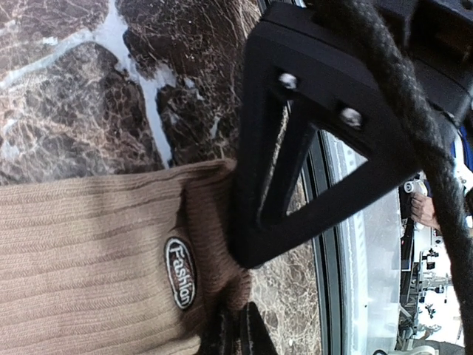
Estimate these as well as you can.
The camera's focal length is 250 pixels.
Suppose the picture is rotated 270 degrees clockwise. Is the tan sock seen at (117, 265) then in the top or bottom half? Bottom.
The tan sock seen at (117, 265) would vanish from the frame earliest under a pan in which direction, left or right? Right.
